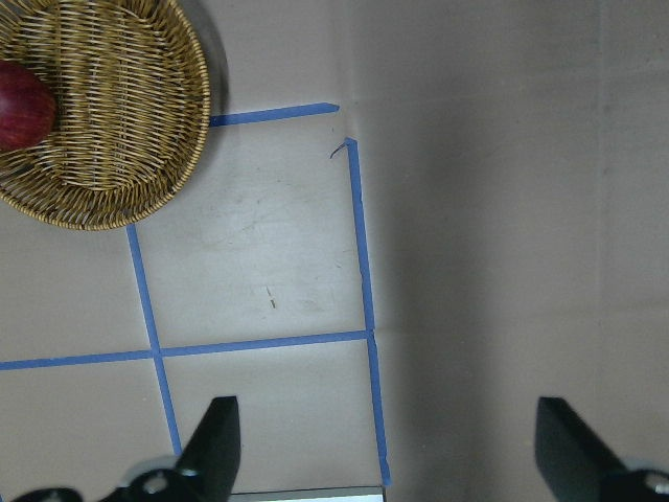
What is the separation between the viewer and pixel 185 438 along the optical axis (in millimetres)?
552

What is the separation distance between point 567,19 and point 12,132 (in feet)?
1.654

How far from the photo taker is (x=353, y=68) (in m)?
0.456

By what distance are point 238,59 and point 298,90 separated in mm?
63

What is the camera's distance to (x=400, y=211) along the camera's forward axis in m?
0.485

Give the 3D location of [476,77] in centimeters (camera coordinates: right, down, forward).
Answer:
(12.9, -16.2, 45.4)

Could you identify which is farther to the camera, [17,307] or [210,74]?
[17,307]

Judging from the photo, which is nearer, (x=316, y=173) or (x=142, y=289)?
(x=316, y=173)

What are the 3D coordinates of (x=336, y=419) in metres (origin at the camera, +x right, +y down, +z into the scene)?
(-0.004, 0.189, 0.540)

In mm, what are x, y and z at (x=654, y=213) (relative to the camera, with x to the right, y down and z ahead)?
(312, -36, 477)

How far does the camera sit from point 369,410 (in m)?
0.536

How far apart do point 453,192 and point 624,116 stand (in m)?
0.174

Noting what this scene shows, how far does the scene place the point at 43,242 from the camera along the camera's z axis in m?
0.504

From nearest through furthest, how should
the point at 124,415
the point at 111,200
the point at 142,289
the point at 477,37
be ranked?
the point at 477,37
the point at 111,200
the point at 142,289
the point at 124,415

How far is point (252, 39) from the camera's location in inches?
17.85

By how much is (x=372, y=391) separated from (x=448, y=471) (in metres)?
0.132

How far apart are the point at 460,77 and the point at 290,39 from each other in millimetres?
164

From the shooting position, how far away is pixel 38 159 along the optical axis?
1.563 feet

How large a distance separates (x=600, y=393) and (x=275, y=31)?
0.501 metres

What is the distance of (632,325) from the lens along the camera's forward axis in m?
0.503

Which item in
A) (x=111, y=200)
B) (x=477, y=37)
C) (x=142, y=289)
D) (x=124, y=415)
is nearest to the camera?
(x=477, y=37)

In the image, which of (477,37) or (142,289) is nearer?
(477,37)

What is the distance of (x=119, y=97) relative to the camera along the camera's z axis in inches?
18.29
